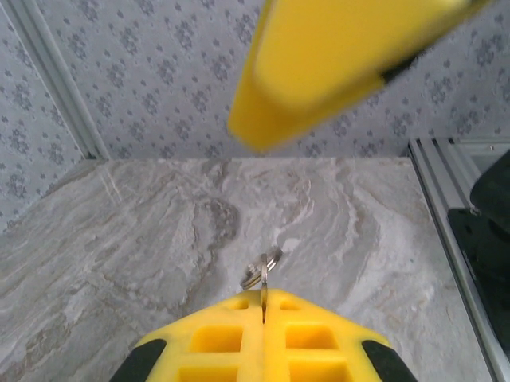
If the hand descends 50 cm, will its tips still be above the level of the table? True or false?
false
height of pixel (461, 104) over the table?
7.0 cm
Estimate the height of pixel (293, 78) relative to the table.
31.6 cm
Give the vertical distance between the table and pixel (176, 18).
25.3 cm
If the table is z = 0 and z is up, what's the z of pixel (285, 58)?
32.0 cm
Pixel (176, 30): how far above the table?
23.4 cm
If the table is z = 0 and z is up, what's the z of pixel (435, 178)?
0.0 cm
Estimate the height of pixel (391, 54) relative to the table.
31.9 cm
